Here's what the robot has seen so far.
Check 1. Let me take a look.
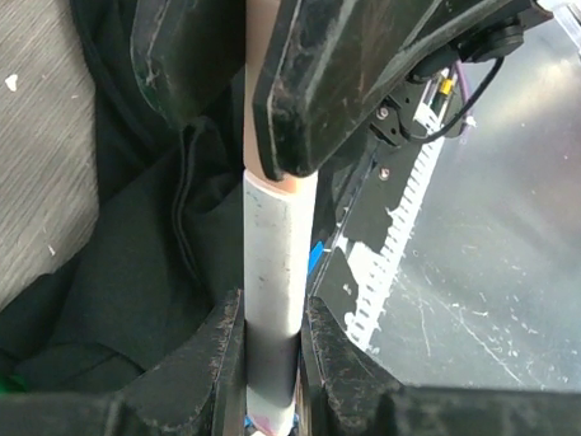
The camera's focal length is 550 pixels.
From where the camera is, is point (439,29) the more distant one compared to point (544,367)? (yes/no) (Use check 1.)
No.
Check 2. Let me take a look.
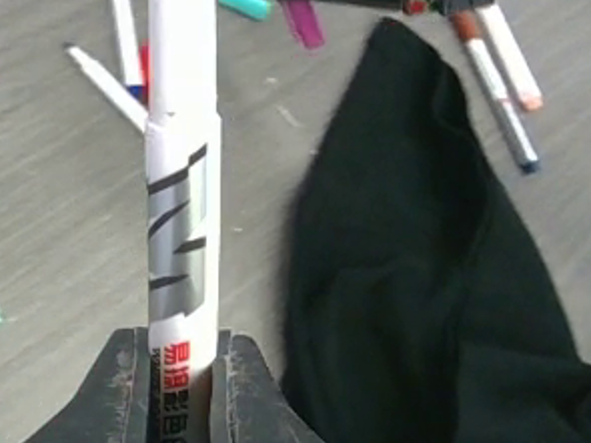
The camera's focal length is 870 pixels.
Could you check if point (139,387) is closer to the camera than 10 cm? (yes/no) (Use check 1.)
Yes.
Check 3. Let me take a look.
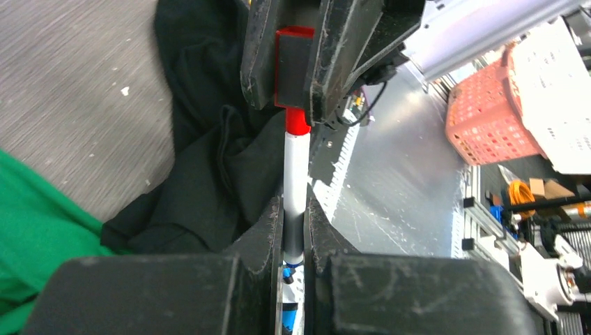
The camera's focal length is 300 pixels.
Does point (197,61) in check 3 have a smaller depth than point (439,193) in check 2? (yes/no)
Yes.
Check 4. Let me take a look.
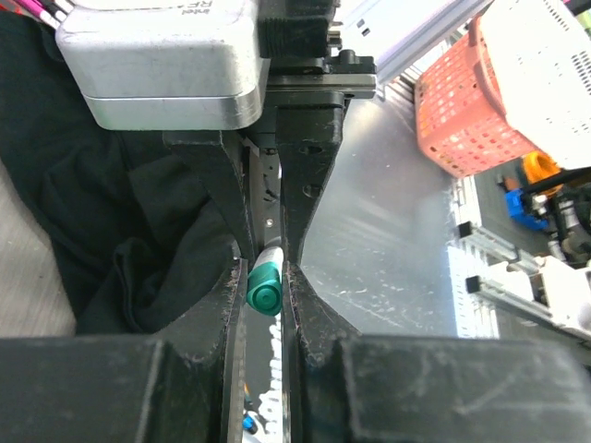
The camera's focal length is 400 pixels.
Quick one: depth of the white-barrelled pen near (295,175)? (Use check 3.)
11.4 cm.
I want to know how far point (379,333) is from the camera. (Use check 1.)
45.9 cm.
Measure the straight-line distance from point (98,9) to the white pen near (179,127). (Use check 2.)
39.6 cm.
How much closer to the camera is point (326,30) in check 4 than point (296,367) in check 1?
4.8 cm.
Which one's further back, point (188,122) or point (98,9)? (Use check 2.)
Point (98,9).
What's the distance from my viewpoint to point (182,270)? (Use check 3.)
3.3 cm.
